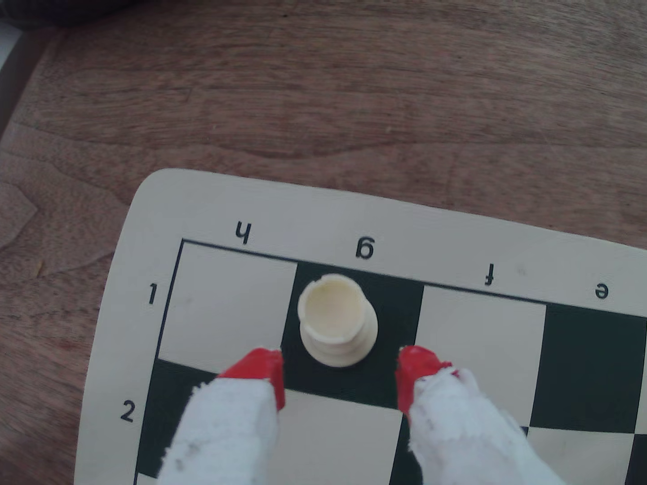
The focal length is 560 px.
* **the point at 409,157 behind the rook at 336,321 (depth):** 4.1 centimetres
